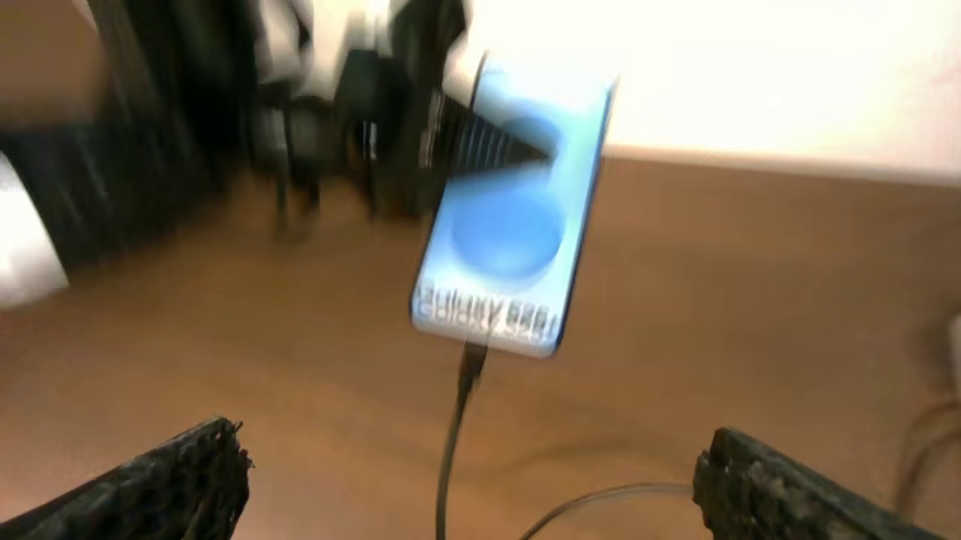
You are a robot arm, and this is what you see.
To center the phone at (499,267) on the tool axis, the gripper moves 0.4 inches to the right and 0.9 inches down.
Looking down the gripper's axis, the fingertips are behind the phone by 5.3 inches.
